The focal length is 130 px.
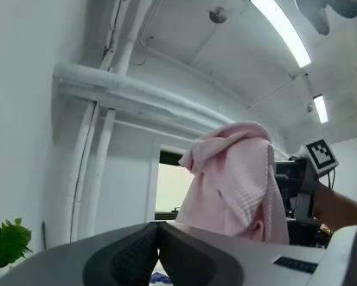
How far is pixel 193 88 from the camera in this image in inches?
75.43

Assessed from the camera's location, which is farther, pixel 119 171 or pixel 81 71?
pixel 119 171

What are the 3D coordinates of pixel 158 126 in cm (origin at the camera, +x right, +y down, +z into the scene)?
(-22.6, -18.7, 150.4)

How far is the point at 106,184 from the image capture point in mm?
1026

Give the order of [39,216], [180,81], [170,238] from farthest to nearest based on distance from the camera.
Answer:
[180,81]
[39,216]
[170,238]

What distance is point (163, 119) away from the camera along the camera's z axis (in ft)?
4.387

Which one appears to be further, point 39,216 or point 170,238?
point 39,216

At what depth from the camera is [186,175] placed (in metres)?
1.854

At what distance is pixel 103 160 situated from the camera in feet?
3.196

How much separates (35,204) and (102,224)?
60.2cm

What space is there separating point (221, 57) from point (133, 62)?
1.520 meters

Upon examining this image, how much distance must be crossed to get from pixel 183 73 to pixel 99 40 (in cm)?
122.9

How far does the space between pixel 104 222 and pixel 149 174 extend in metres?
0.654

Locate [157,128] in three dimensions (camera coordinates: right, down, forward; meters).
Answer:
(-0.234, -0.166, 1.489)

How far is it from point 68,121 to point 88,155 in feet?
1.436

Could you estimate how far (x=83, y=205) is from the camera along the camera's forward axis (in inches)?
31.72

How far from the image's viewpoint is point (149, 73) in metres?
1.502

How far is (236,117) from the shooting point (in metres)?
2.447

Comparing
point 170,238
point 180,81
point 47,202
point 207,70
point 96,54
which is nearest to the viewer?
point 170,238

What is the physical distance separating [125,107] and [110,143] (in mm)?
375

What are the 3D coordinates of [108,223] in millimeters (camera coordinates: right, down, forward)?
(-623, 736, 954)

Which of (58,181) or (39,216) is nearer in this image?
(39,216)

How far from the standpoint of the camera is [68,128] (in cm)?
95.4
